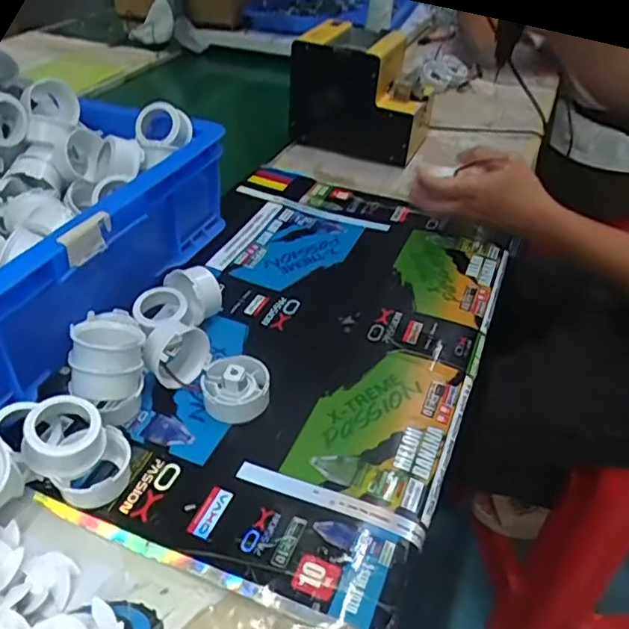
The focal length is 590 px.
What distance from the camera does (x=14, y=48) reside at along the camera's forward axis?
120.6 centimetres

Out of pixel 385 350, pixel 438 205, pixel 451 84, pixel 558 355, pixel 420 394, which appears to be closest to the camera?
pixel 420 394

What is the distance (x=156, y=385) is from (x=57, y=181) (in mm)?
255

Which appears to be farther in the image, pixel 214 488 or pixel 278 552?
pixel 214 488

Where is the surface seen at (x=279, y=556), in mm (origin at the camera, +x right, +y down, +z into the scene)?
(-22, 156, 382)

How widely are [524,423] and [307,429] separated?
0.359 meters

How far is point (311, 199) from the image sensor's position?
75.9cm

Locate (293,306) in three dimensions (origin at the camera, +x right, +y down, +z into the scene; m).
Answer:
(-0.021, -0.008, 0.589)

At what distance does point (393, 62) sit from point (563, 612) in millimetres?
882

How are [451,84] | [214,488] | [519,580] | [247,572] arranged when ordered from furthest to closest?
[451,84] > [519,580] > [214,488] > [247,572]

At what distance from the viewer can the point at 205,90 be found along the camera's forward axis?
130.2 cm

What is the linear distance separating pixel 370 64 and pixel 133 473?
1.975 feet

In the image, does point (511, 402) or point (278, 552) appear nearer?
point (278, 552)

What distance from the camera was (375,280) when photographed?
0.612 meters

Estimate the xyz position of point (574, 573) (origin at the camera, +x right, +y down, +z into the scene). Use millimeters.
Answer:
(397, 394, 904)

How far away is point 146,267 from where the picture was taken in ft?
1.918

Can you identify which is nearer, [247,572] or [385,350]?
[247,572]

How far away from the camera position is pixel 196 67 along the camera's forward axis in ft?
4.207

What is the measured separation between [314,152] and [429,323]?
15.66 inches

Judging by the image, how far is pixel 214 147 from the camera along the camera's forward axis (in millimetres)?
605

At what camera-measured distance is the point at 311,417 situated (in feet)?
1.564

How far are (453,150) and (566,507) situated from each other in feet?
1.823

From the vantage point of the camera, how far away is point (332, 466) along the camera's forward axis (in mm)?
438
